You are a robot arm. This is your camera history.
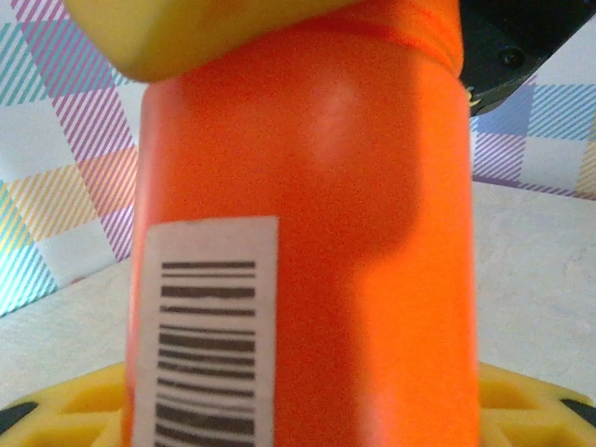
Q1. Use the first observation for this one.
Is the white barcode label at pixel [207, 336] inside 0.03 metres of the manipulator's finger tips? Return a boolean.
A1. False

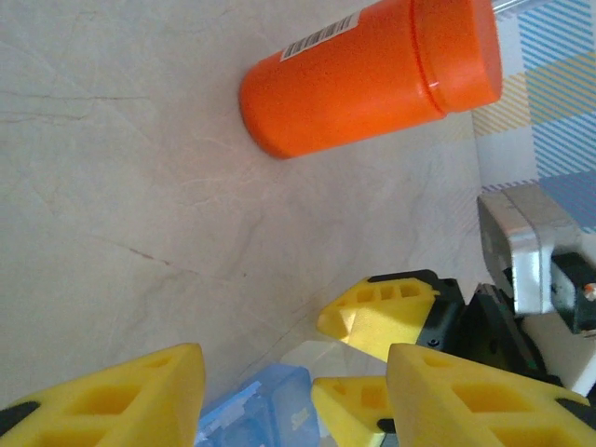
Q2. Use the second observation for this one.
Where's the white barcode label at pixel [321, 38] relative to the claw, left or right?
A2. Looks like right.

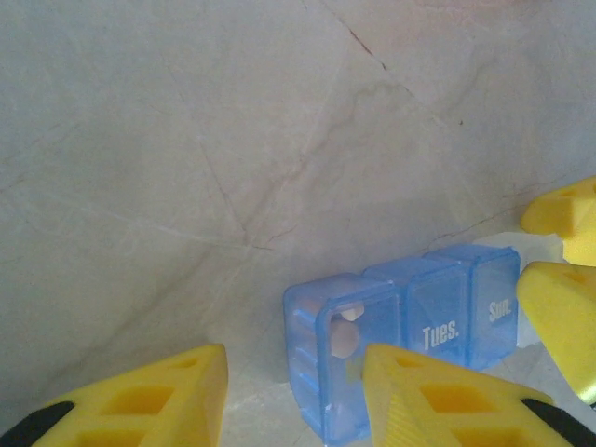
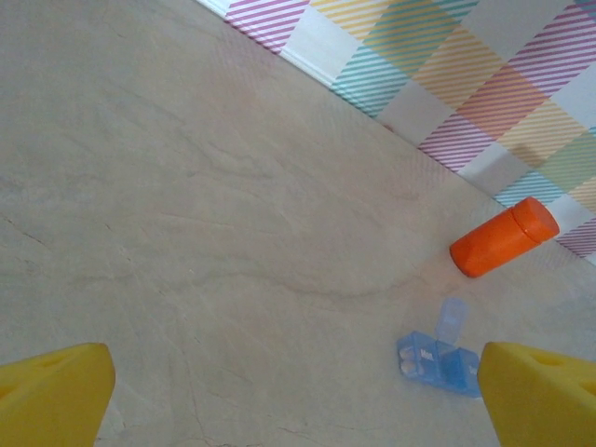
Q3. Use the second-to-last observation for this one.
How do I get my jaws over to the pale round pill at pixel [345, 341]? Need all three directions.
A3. The pale round pill at pixel [345, 341] is 0.012 metres right, 0.005 metres up and 0.002 metres forward.

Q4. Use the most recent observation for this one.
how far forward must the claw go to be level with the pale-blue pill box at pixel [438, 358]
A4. About 0.167 metres, forward only.

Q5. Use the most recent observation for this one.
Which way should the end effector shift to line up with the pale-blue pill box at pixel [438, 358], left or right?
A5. Right, as far as I can tell.

